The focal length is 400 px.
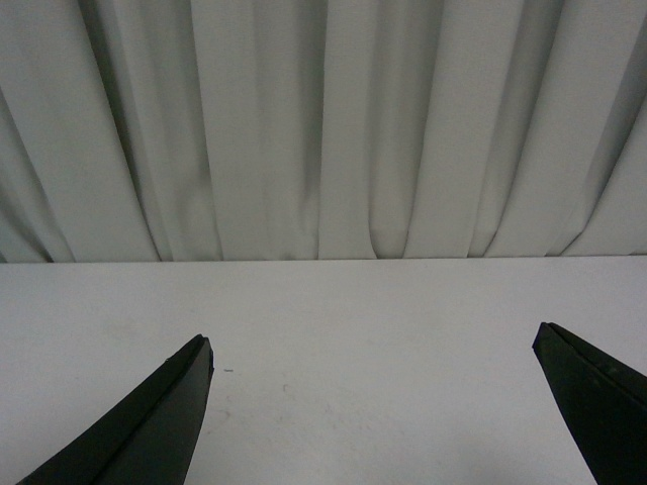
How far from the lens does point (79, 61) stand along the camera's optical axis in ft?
1.46

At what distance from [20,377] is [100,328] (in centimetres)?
9.2

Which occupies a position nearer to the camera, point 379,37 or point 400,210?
point 379,37

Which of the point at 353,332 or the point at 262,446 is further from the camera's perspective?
the point at 353,332

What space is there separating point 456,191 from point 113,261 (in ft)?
1.71

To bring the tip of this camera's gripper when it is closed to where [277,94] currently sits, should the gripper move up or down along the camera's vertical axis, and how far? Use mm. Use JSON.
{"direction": "up", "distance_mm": 202}

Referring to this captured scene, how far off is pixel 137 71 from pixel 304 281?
0.33 metres

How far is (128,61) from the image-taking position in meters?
0.44

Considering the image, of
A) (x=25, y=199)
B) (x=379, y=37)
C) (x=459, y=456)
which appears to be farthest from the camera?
(x=25, y=199)

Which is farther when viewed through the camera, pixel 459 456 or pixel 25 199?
pixel 25 199

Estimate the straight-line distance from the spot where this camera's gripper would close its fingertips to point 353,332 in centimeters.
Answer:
39.8

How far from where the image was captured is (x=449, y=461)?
1.138ft

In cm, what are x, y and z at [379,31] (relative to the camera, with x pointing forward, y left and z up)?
(43.7, -6.1, 23.6)

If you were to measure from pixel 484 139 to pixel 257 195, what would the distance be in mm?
299

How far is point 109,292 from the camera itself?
563mm

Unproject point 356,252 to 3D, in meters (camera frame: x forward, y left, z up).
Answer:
(0.611, -0.049, -0.007)

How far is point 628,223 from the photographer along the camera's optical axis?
58.5cm

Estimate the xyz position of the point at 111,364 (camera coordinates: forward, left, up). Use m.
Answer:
(0.451, 0.239, -0.132)

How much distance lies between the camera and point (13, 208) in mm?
581

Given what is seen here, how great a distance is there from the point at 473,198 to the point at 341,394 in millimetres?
313

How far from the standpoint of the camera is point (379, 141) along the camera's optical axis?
20.16 inches

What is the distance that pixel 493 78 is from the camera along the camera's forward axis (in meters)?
0.45

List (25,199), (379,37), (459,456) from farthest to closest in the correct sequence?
(25,199)
(379,37)
(459,456)

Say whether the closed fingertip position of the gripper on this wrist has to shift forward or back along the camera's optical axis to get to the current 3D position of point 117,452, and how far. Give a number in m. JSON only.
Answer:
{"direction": "back", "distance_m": 0.031}

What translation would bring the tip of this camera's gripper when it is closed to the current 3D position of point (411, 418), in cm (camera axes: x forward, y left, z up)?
(28.4, -7.7, -14.2)

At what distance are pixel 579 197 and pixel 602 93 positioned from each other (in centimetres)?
15.1

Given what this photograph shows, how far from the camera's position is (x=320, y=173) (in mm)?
525
